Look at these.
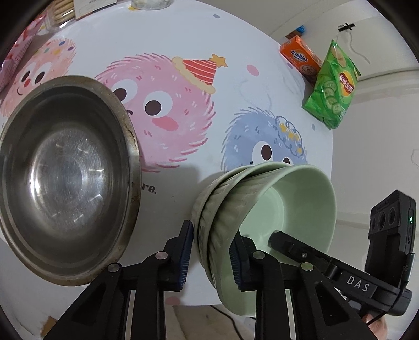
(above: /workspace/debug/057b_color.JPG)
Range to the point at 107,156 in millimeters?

Around 135 millimeters.

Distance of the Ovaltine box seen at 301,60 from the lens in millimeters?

Around 238 millimeters.

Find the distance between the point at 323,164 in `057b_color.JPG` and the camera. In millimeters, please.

Around 289 millimeters.

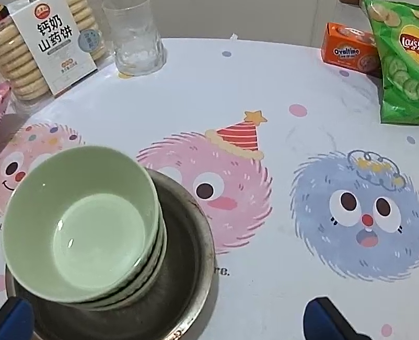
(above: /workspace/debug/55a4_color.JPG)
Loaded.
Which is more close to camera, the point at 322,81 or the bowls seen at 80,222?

The bowls seen at 80,222.

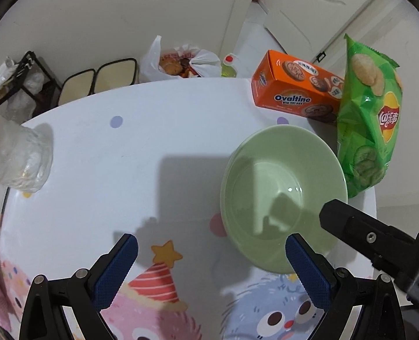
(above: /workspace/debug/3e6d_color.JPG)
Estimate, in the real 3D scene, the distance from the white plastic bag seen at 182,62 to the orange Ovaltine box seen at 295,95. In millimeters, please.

Around 815 millimeters.

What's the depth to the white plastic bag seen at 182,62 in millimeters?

Around 789 millimeters.

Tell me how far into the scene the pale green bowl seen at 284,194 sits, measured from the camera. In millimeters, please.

Around 180 millimeters.

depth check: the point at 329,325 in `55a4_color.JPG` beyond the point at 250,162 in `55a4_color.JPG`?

No.

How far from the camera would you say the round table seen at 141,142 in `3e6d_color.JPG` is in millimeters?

Around 175 millimeters.

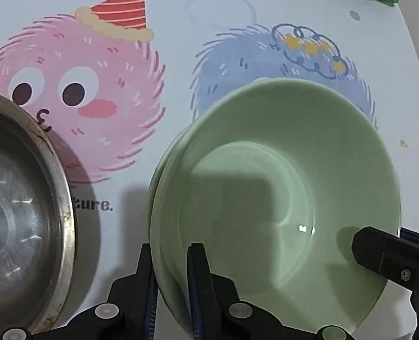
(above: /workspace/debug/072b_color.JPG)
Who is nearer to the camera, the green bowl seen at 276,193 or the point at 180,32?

The green bowl seen at 276,193.

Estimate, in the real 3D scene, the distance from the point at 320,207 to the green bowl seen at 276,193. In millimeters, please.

Around 28 millimeters.

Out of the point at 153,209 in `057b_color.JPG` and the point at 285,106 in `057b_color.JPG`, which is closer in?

The point at 153,209 in `057b_color.JPG`.

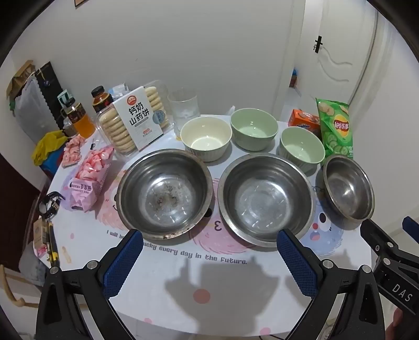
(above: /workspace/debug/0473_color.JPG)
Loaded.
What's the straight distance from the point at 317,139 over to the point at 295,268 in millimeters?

Around 370 millimeters.

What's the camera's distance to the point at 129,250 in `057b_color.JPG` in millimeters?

Around 153 millimeters.

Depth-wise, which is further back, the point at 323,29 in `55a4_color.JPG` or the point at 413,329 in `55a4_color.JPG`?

The point at 323,29 in `55a4_color.JPG`.

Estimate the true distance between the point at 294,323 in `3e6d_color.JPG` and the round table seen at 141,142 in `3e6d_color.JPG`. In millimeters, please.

Around 300 millimeters.

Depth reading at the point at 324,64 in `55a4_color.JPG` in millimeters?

Around 488 millimeters.

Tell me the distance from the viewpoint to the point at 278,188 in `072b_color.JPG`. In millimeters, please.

Around 166 millimeters.

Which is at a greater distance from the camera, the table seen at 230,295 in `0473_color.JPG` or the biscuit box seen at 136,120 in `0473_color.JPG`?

The biscuit box.

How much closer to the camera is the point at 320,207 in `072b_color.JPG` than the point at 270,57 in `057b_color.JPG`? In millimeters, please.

68 millimeters.

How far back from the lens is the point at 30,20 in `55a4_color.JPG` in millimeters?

Around 367 millimeters.

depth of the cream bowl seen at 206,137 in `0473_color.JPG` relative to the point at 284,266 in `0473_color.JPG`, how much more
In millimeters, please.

Around 161 millimeters.

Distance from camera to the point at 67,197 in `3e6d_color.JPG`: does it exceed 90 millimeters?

Yes.

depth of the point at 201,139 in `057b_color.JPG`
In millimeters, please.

Around 184 millimeters.

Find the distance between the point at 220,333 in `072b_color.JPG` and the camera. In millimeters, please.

Around 73 millimeters.

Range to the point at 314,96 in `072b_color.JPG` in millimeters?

Around 125 millimeters.

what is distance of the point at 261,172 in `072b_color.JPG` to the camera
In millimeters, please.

Around 163 millimeters.

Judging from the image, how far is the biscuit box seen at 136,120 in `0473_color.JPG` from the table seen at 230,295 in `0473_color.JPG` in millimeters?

Around 428 millimeters.

